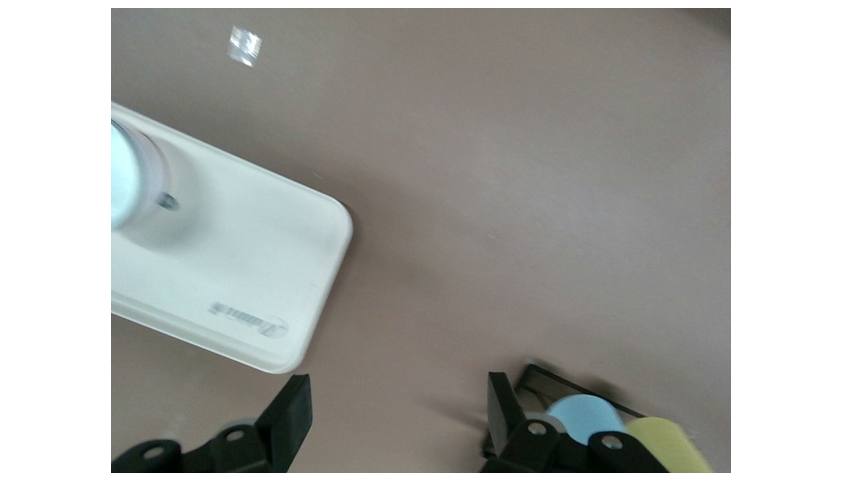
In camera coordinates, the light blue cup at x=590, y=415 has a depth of 35.8 cm.
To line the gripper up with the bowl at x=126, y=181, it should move 27.0 cm left and 10.5 cm up.
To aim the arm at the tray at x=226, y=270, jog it 21.2 cm left and 1.0 cm up.
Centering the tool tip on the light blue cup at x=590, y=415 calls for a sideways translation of 17.0 cm right.
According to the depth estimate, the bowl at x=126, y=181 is 34.9 cm from the camera.
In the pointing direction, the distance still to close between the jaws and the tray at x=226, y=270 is 25.8 cm.
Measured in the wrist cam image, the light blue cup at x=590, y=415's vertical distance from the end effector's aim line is 11.8 cm down.
